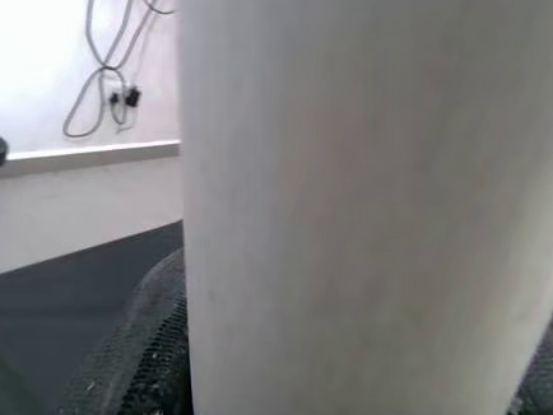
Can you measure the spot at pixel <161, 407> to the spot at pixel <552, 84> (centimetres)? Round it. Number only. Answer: 5
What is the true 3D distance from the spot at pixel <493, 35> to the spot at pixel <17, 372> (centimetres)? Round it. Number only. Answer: 28
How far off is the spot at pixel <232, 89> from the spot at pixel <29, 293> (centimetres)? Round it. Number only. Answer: 29
